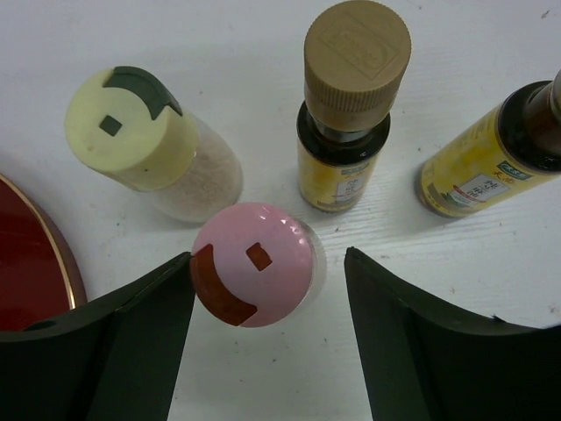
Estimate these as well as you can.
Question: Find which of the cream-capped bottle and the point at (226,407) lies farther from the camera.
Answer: the point at (226,407)

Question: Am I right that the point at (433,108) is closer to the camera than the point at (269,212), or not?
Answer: no

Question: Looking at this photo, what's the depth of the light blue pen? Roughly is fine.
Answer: not found

